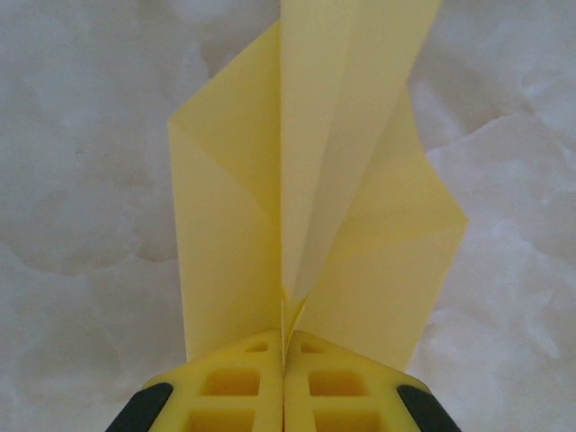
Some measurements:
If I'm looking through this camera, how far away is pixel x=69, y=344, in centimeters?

10.9 centimeters

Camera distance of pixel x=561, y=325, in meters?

0.133 meters

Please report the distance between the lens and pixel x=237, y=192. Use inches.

3.4 inches

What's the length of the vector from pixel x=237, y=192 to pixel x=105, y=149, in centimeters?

5.6 centimeters

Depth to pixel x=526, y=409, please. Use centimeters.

12.9 centimeters

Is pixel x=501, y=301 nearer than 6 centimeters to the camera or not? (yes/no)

No

